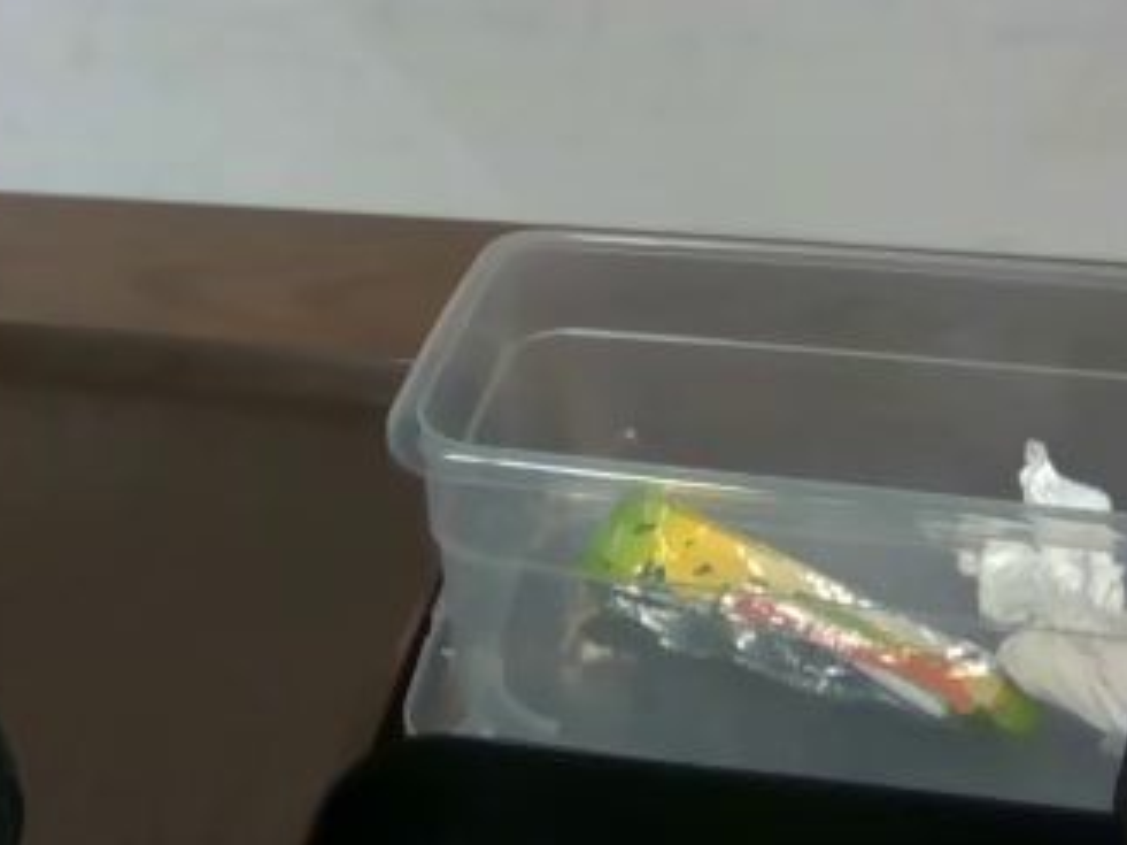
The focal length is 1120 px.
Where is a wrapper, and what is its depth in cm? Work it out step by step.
Pixel: (728, 601)
Opposite edges: (598, 536), (962, 716)
Span in the image = sqrt((962 - 598)**2 + (716 - 536)**2) = 406 px
Physical span ~ 10.3 cm
Distance from the camera = focal length * physical span / span in the image = 1120 * 10.3 / 406 = 28.4 cm
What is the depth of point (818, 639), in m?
0.29
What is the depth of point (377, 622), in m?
0.35
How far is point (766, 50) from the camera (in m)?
0.56
